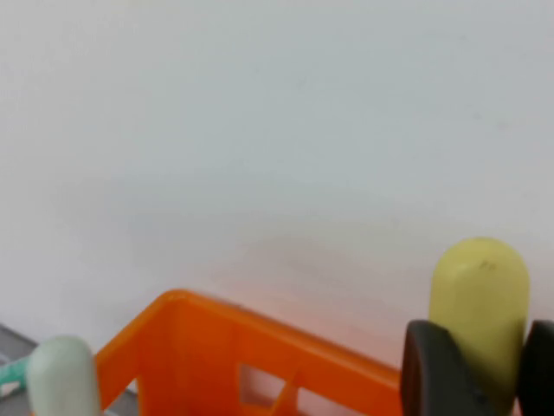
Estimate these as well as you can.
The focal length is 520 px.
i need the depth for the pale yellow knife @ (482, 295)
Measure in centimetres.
11.5

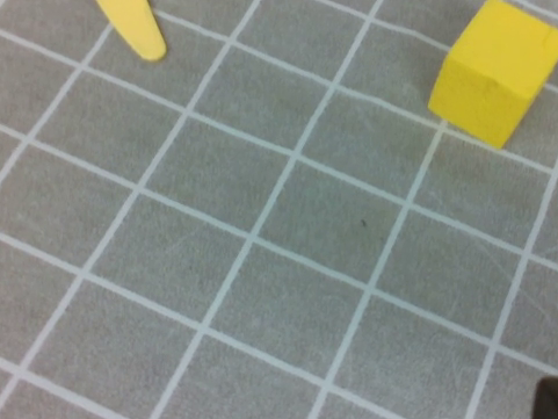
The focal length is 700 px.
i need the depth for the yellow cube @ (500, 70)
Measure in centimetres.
26.0

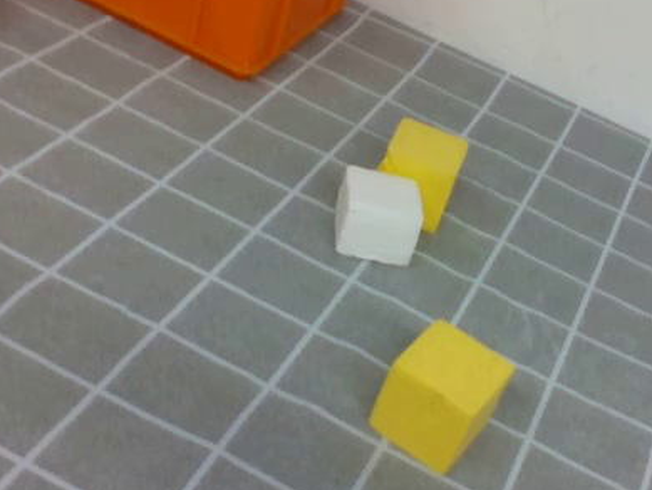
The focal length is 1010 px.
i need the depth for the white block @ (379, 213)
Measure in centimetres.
44.2

